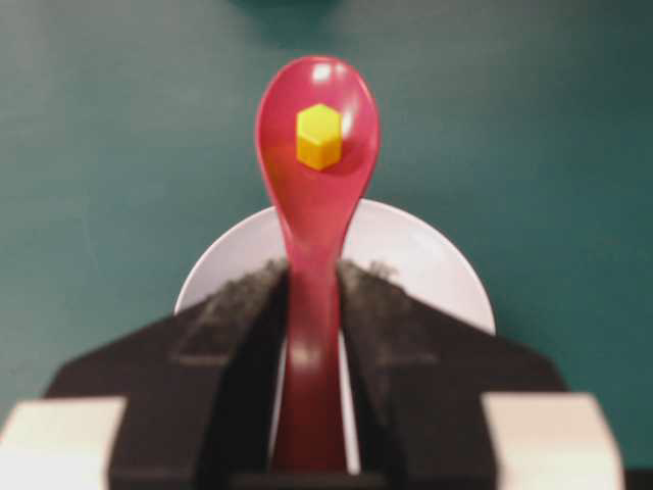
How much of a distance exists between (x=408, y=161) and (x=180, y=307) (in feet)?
0.685

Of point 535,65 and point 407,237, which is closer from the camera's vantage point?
point 407,237

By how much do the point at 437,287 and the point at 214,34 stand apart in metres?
0.304

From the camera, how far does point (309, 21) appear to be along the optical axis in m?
0.539

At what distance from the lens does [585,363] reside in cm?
37.2

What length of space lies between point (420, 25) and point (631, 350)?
0.997 ft

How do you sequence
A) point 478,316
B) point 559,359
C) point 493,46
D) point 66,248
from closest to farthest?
point 478,316 → point 559,359 → point 66,248 → point 493,46

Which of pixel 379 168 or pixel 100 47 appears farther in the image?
pixel 100 47

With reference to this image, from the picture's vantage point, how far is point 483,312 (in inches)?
12.48

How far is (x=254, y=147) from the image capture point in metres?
0.464

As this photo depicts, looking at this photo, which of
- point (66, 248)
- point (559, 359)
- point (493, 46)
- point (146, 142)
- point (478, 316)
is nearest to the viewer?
point (478, 316)

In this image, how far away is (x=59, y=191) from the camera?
17.40 inches

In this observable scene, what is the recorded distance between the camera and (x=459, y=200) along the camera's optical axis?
43.6 centimetres

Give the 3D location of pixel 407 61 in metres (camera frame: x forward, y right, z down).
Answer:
(0.511, 0.066, -0.149)

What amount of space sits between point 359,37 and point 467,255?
218 millimetres

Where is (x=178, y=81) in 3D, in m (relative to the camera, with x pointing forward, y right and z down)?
(0.501, -0.109, -0.131)

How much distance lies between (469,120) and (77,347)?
30.4 centimetres

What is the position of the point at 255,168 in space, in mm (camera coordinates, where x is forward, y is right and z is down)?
(452, -46, -58)

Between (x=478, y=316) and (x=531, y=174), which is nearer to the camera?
(x=478, y=316)

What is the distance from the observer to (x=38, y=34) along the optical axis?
0.532 m

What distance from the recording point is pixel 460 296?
0.334 m

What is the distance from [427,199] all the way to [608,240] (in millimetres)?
116

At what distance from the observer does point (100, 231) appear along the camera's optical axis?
1.389 feet
